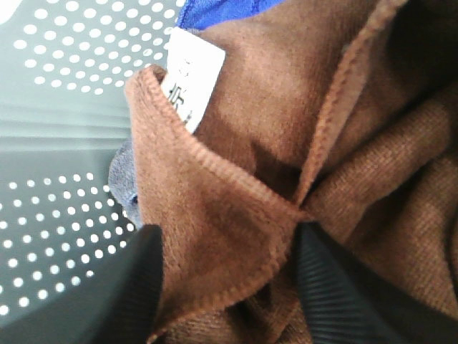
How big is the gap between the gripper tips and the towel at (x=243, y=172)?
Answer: 0.028 m
